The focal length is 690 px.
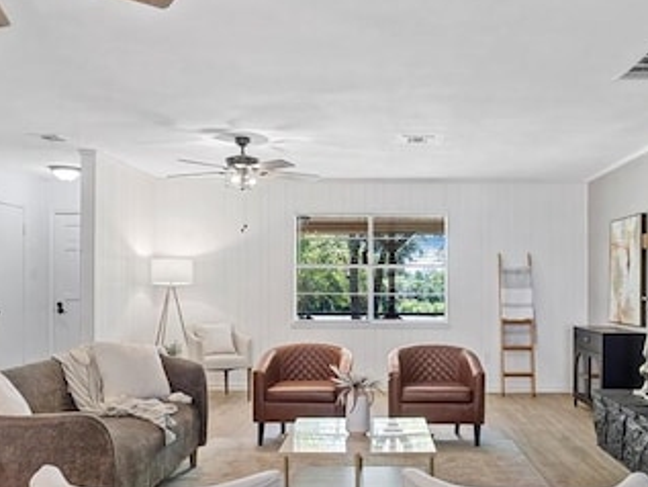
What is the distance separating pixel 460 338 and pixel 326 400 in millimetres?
3280

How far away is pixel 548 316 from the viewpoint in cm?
797

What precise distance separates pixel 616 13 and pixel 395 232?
538 cm

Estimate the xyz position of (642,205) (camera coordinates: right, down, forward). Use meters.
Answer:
(2.94, -0.35, 6.19)

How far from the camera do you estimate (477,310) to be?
8.12 metres

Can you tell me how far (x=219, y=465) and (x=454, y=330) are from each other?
13.2 ft

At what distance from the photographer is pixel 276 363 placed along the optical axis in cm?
573

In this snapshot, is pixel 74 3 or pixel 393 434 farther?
pixel 393 434

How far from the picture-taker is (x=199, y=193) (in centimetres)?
841

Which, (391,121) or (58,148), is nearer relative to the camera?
(391,121)

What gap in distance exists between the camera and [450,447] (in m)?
5.37

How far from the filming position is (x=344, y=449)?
366cm

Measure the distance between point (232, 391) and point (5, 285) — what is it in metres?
2.65

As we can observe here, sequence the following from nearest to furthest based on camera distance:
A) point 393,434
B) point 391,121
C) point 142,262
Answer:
point 393,434
point 391,121
point 142,262

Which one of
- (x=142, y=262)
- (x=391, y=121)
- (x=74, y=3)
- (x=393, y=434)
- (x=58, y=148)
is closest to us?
(x=74, y=3)

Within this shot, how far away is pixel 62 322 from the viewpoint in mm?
8699

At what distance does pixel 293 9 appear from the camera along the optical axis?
317 cm

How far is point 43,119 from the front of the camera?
547 cm

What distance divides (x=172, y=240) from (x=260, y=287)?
1179 mm

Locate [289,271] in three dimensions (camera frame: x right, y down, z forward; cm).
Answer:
(-40, 34, 834)

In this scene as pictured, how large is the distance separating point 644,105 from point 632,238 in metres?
2.11

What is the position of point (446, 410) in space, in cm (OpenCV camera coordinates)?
(97, 132, 532)

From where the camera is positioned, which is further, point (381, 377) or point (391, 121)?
point (381, 377)
